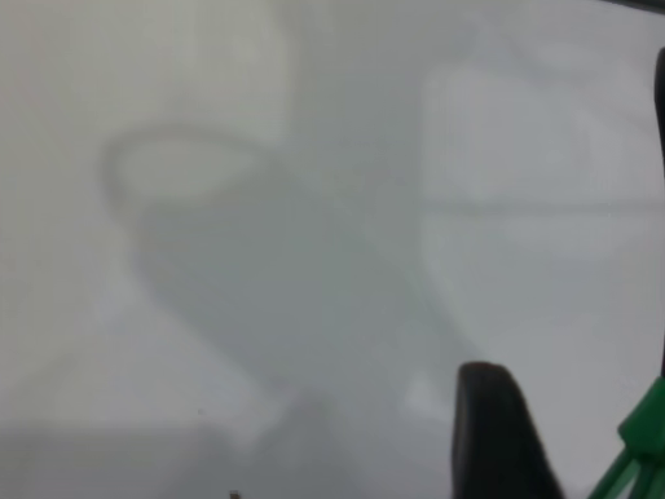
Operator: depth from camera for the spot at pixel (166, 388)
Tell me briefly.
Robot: Depth: 301 millimeters.
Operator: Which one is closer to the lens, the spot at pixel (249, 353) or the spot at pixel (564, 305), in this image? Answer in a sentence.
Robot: The spot at pixel (249, 353) is nearer the lens.
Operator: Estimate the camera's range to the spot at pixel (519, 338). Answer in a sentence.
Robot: The depth is 354 millimeters.
